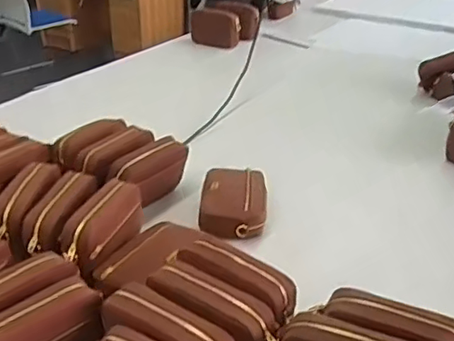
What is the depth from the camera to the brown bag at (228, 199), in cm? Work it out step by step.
Edges: (232, 169), (232, 239)
True size parallel to the image plane ≈ 13.7 cm
Size in the image = 239 - 169 = 70 px
Focal length ≈ 560 px
Distance from the camera = focal length * true size / size in the image = 560 * 13.7 / 70 = 109.6 cm
